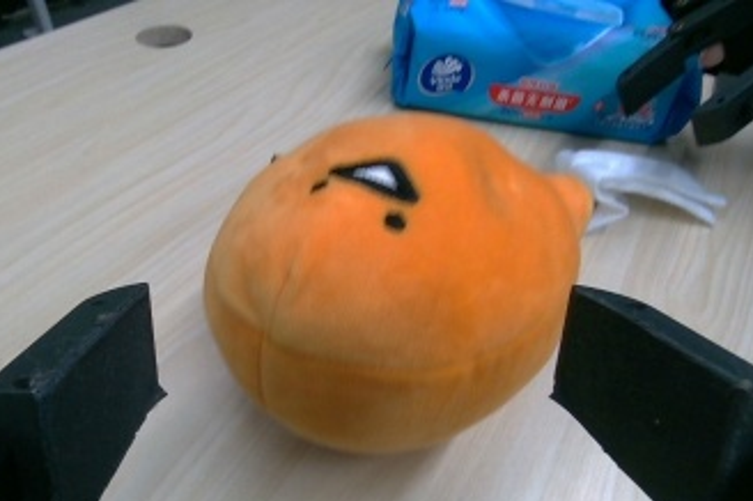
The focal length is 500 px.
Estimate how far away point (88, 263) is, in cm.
26.0
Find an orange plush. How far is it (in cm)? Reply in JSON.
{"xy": [396, 258], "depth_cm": 12.9}
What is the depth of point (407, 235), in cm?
13.1
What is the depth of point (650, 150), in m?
0.350
